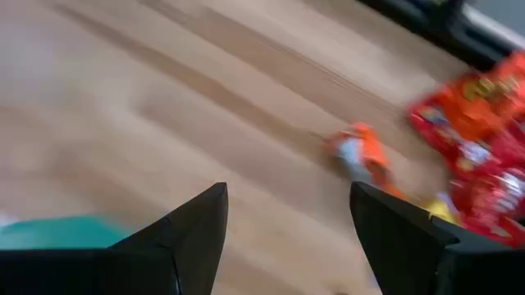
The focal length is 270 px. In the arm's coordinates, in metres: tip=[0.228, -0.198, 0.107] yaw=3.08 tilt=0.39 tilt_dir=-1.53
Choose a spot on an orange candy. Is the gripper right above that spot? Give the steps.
Orange candy: at (360, 156)
Where the gripper would land: (286, 174)
Offset right in the picture ≈ 0.060 m
Offset up in the picture ≈ 0.016 m
Picture right, in the arm's axes = (cos(yaw), sin(yaw)) = (cos(3.08), sin(3.08)) = (-0.998, 0.062)
Picture up, in the arm's axes = (-sin(yaw), cos(yaw)) = (-0.062, -0.998)
Move = offset right × picture right + offset up × picture up = 0.060 × (-0.998, 0.062) + 0.016 × (-0.062, -0.998) = (-0.061, -0.012) m
Target = tip + move = (0.228, -0.198) + (-0.061, -0.012) = (0.167, -0.210) m
Distance to move = √((-0.061)² + (-0.012)²) = 0.062 m
Lined up (within 0.02 m)? 0.062 ≥ 0.02, so no
